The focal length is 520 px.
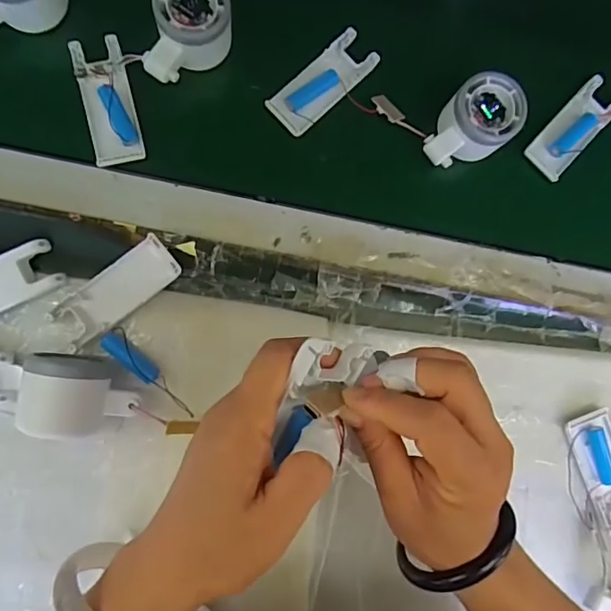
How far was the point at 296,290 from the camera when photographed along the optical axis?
1.419ft

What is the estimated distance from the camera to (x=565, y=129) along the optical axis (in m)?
0.481

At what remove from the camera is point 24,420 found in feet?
1.201

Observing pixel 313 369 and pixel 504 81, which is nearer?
pixel 313 369

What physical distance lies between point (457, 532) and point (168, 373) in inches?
10.08

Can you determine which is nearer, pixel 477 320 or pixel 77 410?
pixel 77 410

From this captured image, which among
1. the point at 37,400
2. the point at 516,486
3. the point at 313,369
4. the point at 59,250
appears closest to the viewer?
the point at 313,369

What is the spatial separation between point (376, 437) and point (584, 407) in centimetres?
29.5

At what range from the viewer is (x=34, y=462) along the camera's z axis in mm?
401

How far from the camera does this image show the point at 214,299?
1.392 ft

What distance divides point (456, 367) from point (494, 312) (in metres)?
0.233

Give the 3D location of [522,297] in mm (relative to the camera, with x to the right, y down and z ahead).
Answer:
(189, -7, 456)

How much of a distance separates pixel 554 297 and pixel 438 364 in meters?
0.253

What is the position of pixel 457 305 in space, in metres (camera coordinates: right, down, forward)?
(0.132, 0.000, 0.455)

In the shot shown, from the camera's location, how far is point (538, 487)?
0.458 metres

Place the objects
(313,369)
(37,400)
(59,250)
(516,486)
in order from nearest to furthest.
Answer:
(313,369) < (37,400) < (59,250) < (516,486)

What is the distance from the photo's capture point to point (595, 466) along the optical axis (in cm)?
45.4

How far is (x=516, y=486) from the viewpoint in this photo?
460mm

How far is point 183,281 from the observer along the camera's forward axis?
1.399ft

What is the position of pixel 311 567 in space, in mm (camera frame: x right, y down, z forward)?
(5, 213, 425)

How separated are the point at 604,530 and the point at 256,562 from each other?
1.210 feet

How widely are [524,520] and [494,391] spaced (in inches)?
4.53
